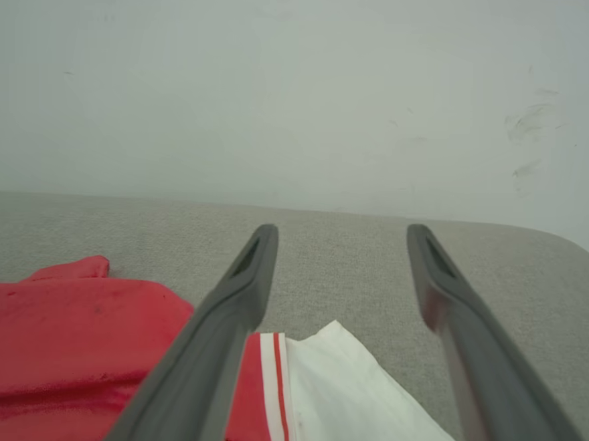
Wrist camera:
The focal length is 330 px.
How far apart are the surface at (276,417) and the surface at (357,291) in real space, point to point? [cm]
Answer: 13.8 cm
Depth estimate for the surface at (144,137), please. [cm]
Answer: 67.0 cm
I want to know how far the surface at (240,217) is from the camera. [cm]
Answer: 44.8 cm
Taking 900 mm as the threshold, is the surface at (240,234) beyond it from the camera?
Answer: No
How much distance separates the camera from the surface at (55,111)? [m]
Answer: 0.681 m
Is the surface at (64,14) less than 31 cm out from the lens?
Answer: No
